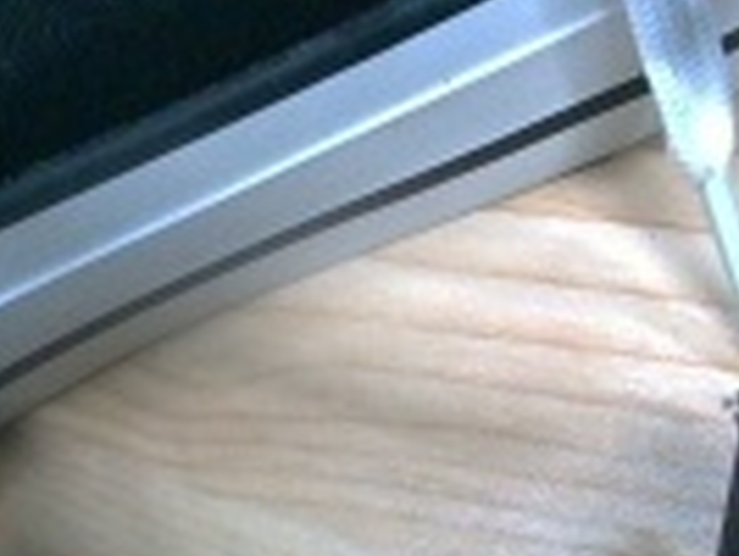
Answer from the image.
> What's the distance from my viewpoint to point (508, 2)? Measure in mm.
approximately 110mm
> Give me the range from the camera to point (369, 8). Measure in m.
approximately 0.10m
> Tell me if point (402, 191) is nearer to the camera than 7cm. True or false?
false
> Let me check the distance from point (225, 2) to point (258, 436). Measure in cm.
approximately 4cm
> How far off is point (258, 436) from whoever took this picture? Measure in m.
approximately 0.11m
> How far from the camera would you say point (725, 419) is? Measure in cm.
approximately 12cm
